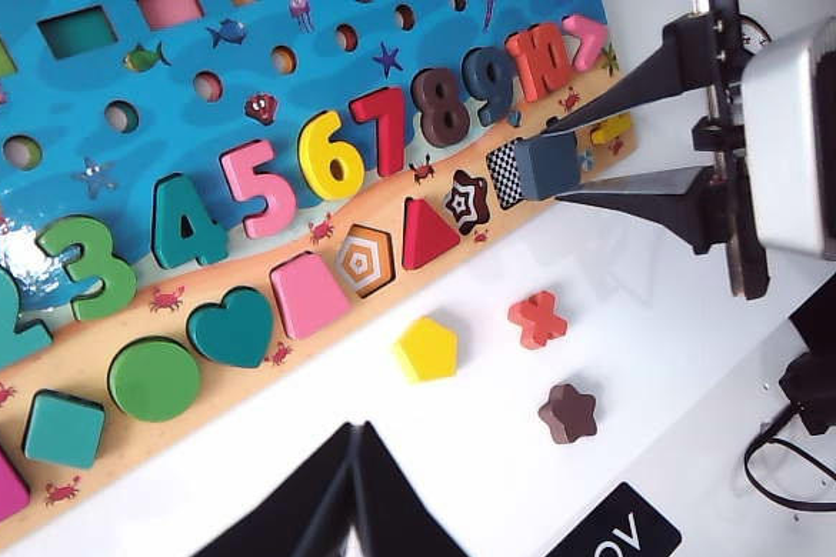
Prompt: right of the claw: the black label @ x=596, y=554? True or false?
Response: True

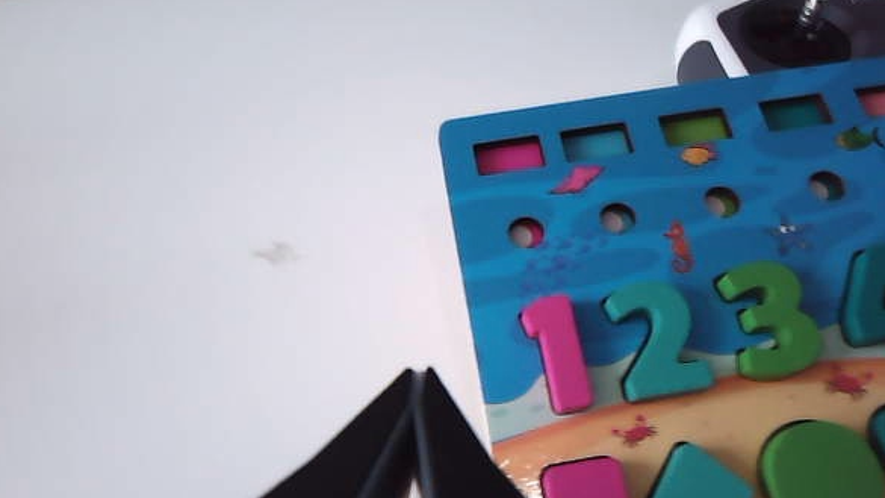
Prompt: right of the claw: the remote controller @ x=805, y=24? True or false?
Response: True

